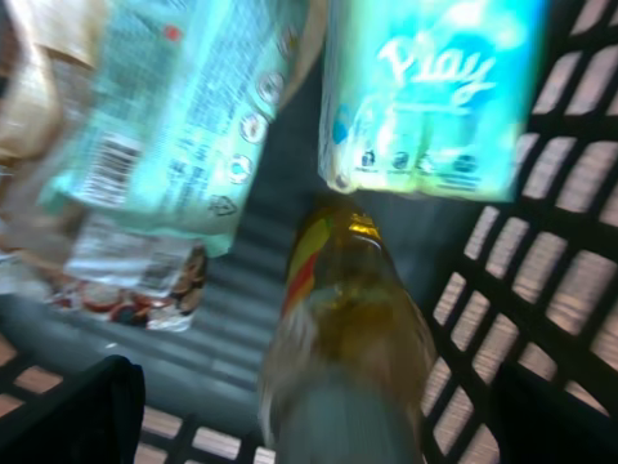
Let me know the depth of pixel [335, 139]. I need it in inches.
4.2
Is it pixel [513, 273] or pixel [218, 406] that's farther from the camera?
pixel [218, 406]
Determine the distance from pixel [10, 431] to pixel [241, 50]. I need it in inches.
5.7
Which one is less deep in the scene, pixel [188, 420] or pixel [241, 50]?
pixel [241, 50]
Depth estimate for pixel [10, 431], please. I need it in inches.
2.4
